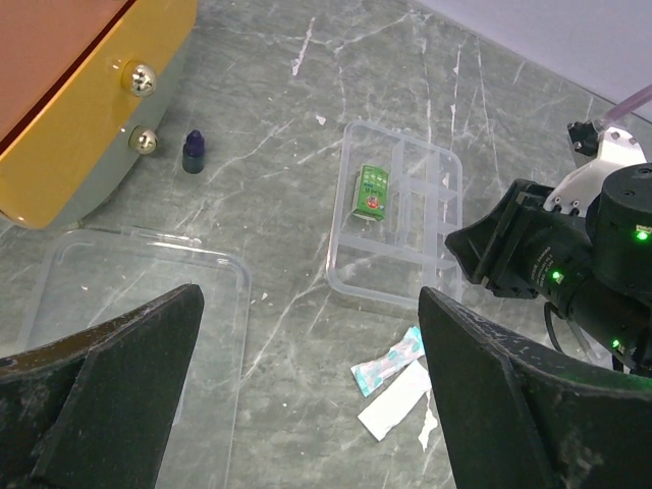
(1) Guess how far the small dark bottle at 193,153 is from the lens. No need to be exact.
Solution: 365 mm
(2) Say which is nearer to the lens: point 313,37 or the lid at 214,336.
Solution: The lid at 214,336
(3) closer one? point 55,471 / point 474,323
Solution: Point 55,471
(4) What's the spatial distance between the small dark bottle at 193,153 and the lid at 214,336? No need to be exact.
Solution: 168 mm
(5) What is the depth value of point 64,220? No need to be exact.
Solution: 288 mm
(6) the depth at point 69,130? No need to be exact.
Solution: 230 mm
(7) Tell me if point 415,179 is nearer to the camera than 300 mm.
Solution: No
